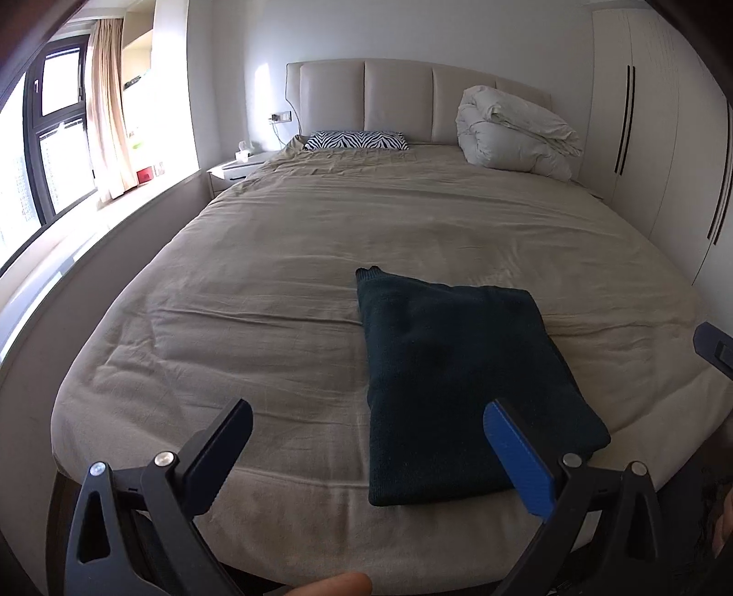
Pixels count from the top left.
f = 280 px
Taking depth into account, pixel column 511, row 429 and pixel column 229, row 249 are 54 centimetres apart.
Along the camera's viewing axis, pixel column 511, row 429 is 8 centimetres out.
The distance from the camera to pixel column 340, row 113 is 149 centimetres.
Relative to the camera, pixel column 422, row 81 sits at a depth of 134 centimetres.
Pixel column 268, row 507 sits 18 centimetres from the camera.
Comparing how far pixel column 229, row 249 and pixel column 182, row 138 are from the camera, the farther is pixel column 182, row 138.
